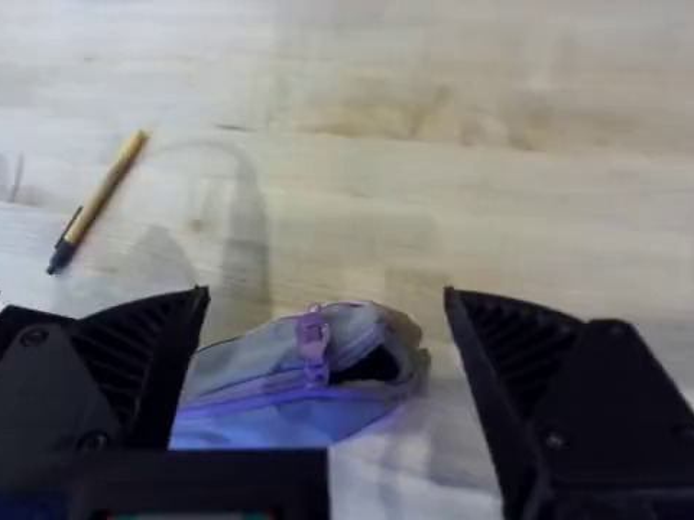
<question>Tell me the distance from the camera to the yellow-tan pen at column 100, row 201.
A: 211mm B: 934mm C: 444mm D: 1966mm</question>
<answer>C</answer>
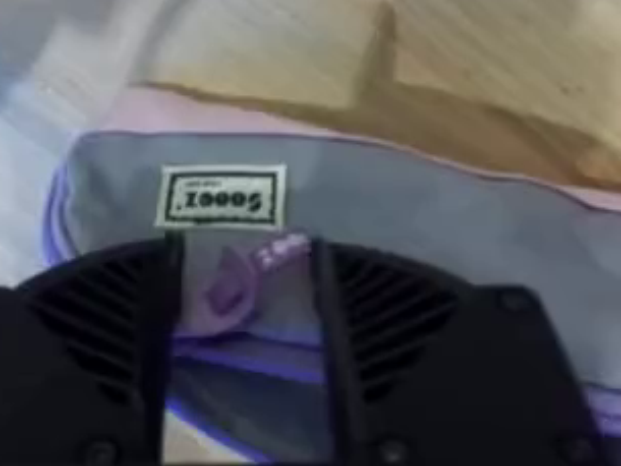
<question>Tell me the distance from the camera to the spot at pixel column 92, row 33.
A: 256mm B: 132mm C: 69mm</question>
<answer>A</answer>
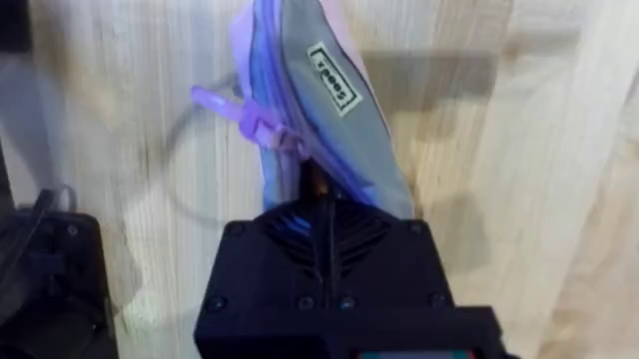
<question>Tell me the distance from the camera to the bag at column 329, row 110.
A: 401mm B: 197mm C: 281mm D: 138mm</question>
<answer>B</answer>
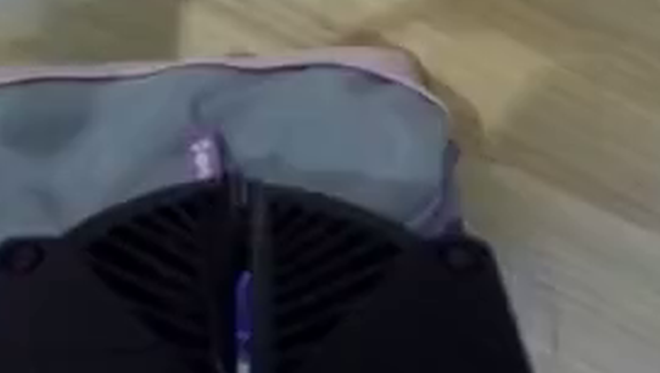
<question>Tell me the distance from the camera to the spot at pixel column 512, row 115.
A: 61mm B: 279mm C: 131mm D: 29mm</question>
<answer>B</answer>
